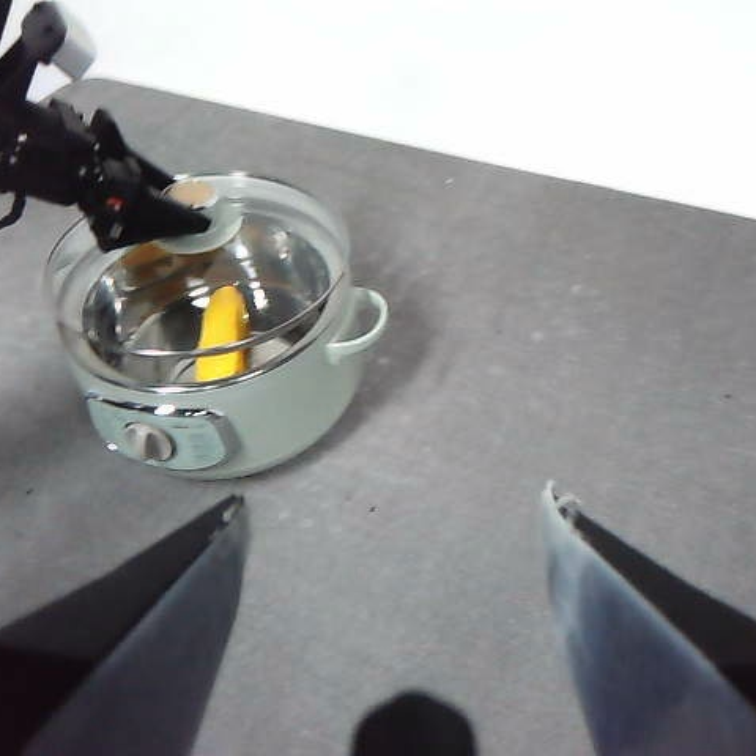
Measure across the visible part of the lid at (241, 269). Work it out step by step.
Physical span: about 24.3 cm
Endpoints: (63, 339), (343, 230)
Apparent span = sqrt((343 - 63)^2 + (339 - 230)^2) = 300 px
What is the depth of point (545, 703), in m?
0.492
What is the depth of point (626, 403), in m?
0.655
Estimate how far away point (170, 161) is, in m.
0.924
